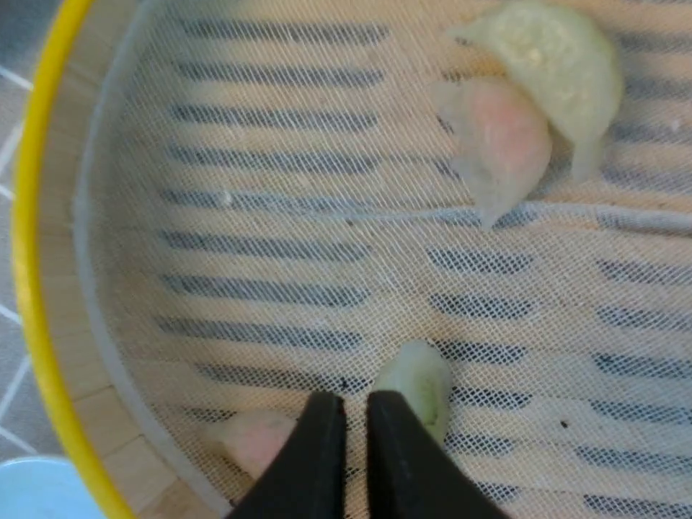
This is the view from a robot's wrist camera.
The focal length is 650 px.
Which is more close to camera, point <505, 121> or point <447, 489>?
Point <447, 489>.
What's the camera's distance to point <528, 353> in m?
0.203 m.
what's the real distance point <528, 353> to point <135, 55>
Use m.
0.153 m.
